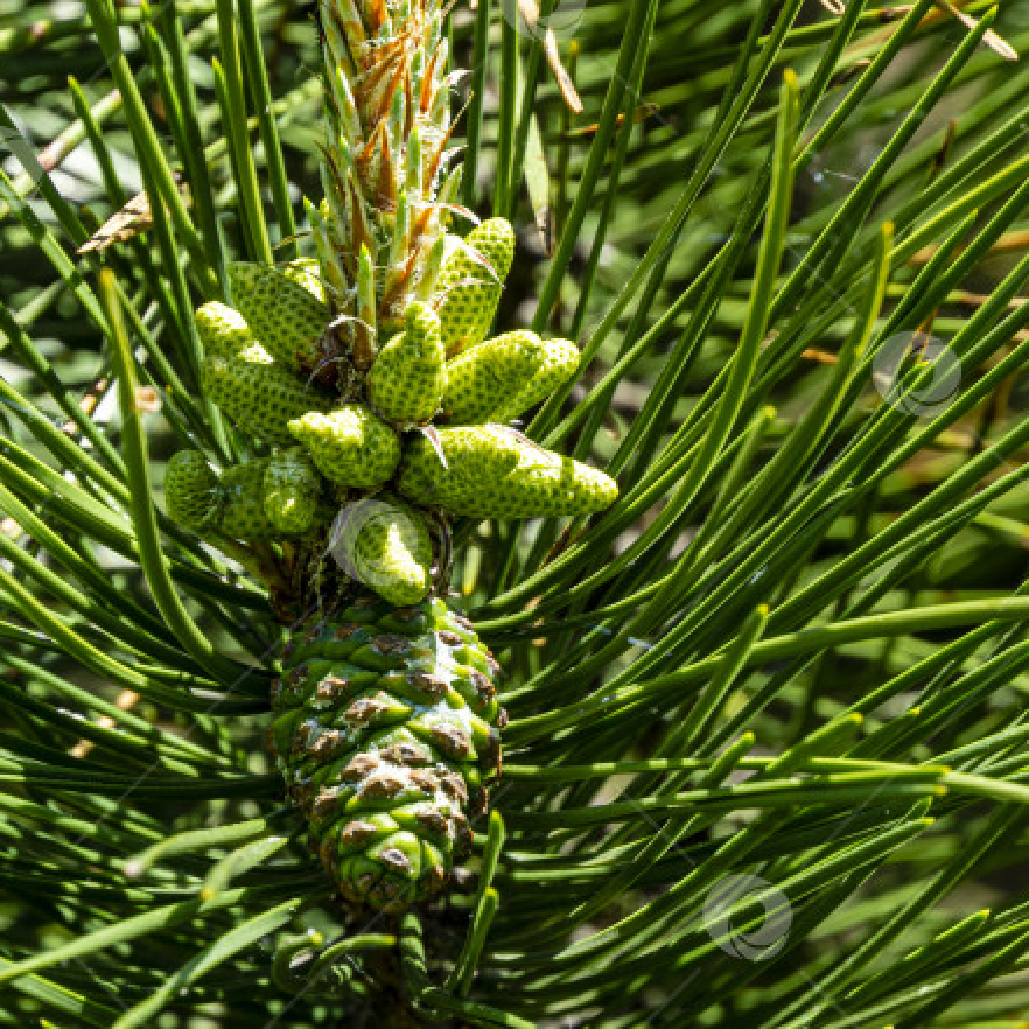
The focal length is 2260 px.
From the image, the width of the young green pine cone at [388, 745] is estimated at 3.1 cm.
In this image, the depth of the young green pine cone at [388, 745] is roughly 30.9 cm.
